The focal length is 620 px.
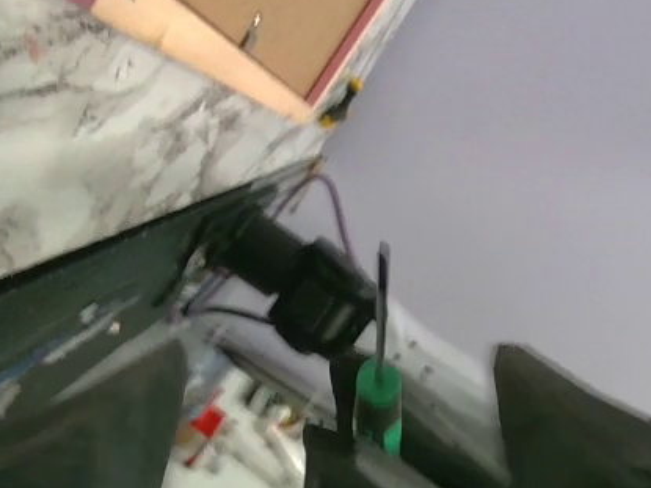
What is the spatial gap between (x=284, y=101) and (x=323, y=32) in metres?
0.056

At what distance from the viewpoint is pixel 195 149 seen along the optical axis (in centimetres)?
34.5

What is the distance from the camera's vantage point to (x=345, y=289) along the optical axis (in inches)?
20.20

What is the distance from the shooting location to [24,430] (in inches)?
3.52

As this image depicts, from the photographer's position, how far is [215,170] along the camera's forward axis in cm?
41.0

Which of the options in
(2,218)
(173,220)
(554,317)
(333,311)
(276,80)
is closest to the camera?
(2,218)

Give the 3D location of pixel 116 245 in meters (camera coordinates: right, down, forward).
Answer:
(-0.111, 0.001, 0.336)

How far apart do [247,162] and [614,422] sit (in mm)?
409

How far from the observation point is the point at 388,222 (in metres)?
0.836

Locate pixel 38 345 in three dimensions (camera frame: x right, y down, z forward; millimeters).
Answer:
(-143, 51, 314)

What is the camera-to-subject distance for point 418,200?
81.9 centimetres

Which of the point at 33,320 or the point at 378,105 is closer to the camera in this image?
the point at 33,320

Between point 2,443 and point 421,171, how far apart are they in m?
0.755

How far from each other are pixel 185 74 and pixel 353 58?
0.371 m

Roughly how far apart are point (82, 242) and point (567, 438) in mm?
241

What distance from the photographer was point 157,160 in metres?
0.303

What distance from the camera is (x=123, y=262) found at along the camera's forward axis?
0.357 metres

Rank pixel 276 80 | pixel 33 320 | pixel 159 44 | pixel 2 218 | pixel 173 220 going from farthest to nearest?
pixel 173 220
pixel 276 80
pixel 33 320
pixel 2 218
pixel 159 44

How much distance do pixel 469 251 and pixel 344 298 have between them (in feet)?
1.157

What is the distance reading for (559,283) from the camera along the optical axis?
0.784 m

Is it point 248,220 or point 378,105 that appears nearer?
point 248,220

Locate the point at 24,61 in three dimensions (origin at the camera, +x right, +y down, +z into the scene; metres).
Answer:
(-0.079, -0.048, 0.169)

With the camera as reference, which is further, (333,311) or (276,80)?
(333,311)
